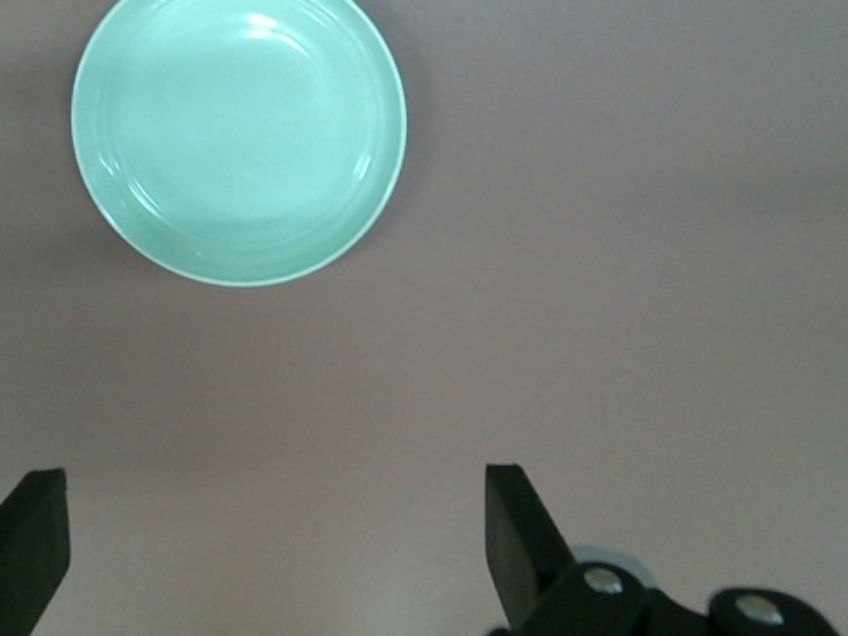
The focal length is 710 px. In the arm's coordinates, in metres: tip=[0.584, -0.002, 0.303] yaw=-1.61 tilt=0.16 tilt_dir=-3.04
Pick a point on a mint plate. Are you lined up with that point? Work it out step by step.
Mint plate: pixel (237, 118)
Spot straight below the gripper: (289, 186)
Error right in the picture: about -0.032 m
Error up in the picture: about 0.044 m
Picture right, in the arm's axes = (cos(yaw), sin(yaw)) = (cos(-1.61), sin(-1.61)) = (-0.039, -0.999)
Picture up, in the arm's axes = (-sin(yaw), cos(yaw)) = (0.999, -0.039)
Move = error right * picture right + error up * picture up = -0.032 * (-0.039, -0.999) + 0.044 * (0.999, -0.039) = (0.045, 0.030) m
Goal = tip + move = (0.584, -0.002) + (0.045, 0.030) = (0.629, 0.028) m
Distance to move = sqrt(0.045^2 + 0.030^2) = 0.054 m
Lined up (within 0.02 m)? 0.054 >= 0.02, so no
